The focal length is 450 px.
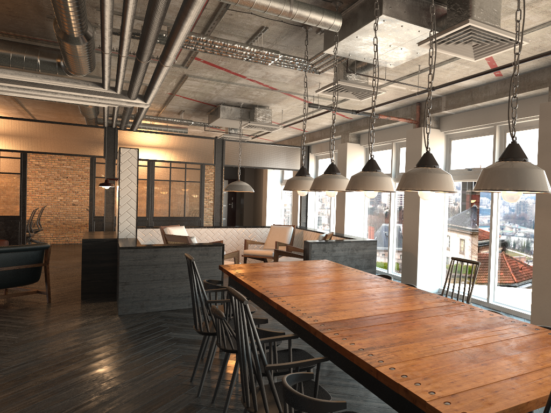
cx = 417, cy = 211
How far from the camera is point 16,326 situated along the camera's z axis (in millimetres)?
4818

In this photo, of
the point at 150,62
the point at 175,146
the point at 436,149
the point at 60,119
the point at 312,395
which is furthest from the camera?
the point at 60,119

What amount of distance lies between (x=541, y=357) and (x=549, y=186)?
2.63ft

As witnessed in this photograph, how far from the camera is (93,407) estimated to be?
3.08 m

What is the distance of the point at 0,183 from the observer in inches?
339

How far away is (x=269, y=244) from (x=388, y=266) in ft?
8.17

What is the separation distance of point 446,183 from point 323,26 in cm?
186

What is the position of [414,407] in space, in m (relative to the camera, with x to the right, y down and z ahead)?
(-0.01, 0.76, 1.72)

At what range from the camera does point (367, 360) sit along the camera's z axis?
1971 mm

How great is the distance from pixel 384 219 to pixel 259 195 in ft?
27.6

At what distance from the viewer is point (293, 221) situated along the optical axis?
11998 millimetres

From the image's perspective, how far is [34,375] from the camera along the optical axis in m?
3.59

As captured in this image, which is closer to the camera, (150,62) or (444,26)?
(444,26)

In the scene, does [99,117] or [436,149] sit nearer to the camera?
[436,149]

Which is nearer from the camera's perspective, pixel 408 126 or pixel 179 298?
pixel 179 298

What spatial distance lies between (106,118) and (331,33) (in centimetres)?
571

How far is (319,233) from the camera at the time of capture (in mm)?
8775

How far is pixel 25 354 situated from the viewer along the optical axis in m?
4.02

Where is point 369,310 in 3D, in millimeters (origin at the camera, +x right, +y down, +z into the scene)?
(-303, 635, 2870)

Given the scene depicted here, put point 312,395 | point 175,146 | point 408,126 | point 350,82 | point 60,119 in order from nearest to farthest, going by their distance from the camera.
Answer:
point 312,395 → point 350,82 → point 408,126 → point 175,146 → point 60,119

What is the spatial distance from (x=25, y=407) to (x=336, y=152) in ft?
27.7

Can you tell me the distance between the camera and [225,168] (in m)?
16.8

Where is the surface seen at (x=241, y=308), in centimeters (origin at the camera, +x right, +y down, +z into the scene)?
(-81, 46, 208)
